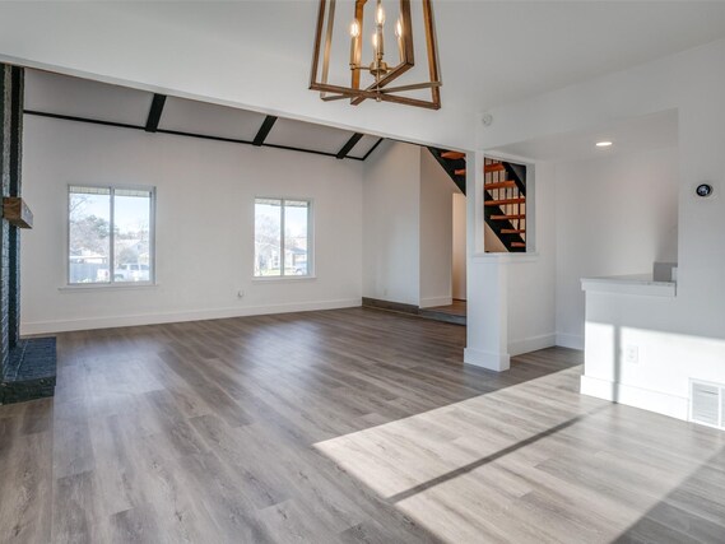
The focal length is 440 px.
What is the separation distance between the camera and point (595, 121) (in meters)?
3.62

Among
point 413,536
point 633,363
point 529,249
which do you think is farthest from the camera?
point 529,249

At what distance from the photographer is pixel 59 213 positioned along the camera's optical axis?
247 inches

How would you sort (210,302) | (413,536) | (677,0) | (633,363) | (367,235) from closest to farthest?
1. (413,536)
2. (677,0)
3. (633,363)
4. (210,302)
5. (367,235)

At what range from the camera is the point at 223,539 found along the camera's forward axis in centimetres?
179

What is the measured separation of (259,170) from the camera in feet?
26.2

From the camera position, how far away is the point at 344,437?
9.07ft

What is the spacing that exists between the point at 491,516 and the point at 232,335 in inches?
187

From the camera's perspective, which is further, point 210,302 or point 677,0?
point 210,302

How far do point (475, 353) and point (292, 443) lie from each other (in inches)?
96.9

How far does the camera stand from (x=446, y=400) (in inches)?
135

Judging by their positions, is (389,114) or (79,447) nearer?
(79,447)

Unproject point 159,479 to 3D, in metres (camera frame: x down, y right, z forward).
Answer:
(1.06, -1.04, 2.25)

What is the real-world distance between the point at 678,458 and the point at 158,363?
4393 mm

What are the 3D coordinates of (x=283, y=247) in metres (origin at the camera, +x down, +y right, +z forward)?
(-0.46, -1.51, 8.37)

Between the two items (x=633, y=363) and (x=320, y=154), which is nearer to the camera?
(x=633, y=363)

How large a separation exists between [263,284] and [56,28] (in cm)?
582

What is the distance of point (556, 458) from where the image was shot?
247 cm

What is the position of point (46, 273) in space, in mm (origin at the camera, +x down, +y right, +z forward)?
(17, -4466, 6207)

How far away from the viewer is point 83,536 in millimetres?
1789

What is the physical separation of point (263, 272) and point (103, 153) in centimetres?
312

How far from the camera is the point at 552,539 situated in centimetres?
178

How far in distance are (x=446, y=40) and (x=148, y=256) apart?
5844mm
